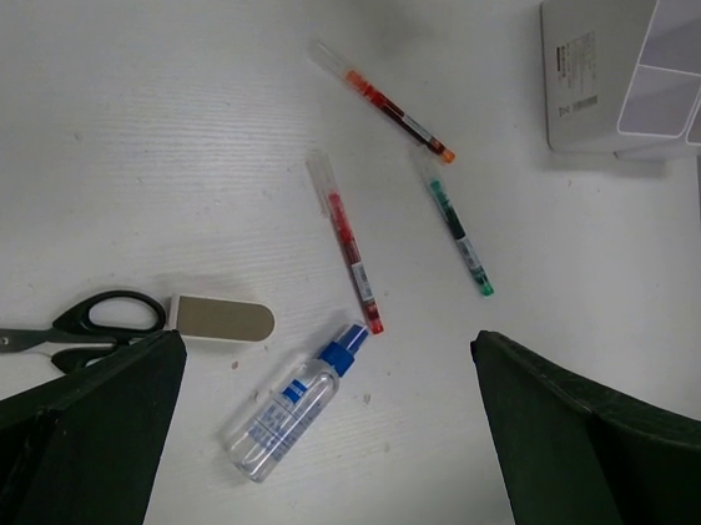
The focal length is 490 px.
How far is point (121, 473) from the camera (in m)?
0.11
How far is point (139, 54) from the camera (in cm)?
30.3
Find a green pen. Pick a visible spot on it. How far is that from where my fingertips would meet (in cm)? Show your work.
Where the fingertips would meet: pixel (328, 340), depth ≈ 14.9 cm
Green pen: pixel (423, 162), depth ≈ 39.9 cm
Ahead = object depth − fingertip depth = 39.9 − 14.9 = 25.0 cm
Right of the fingertips ≈ 6.8 cm
Down from the fingertips ≈ -11.8 cm
Straight-line distance = √(ahead² + right² + down²) = √(25.0² + 6.8² + (-11.8)²) = 28.5 cm
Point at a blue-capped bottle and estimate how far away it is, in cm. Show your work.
Location: (260, 448)
Edges: (239, 468), (367, 331)
Size in the image = √((367 − 239)² + (468 − 331)²) = 187 px
Real size ≈ 12.7 cm
Distance = focal length × real size / size in the image = 490 × 12.7 / 187 = 33.3 cm
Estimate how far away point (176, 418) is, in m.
0.32
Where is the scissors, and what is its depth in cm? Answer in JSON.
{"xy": [74, 329], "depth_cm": 28.7}
